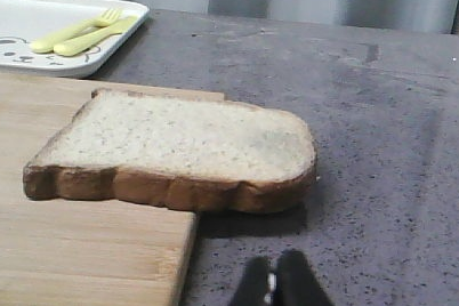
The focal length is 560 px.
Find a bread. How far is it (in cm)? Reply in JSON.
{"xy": [194, 155], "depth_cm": 28.8}
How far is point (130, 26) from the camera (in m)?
0.58
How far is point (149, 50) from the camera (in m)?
0.56
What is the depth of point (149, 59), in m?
0.53
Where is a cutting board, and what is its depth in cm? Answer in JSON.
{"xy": [11, 265], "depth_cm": 22.4}
